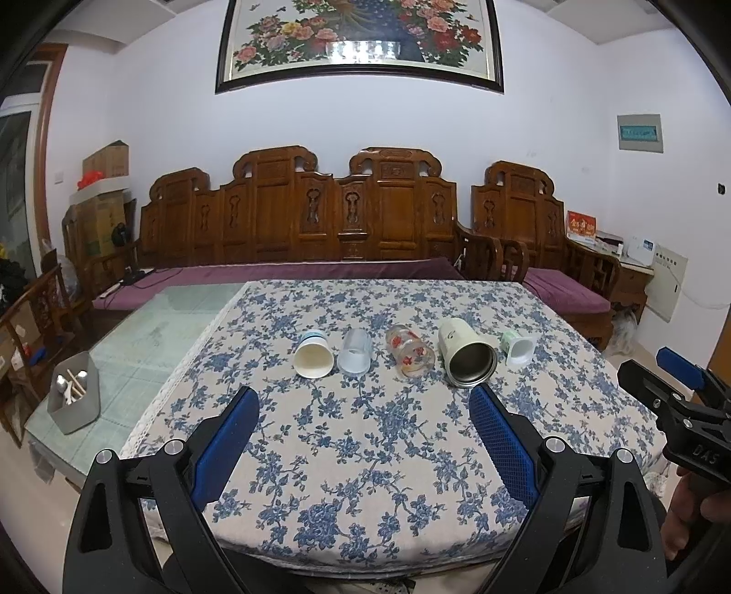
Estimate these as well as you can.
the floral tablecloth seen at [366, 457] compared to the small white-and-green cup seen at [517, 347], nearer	The floral tablecloth
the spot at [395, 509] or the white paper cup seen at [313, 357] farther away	The white paper cup seen at [313, 357]
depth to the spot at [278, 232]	59.4 in
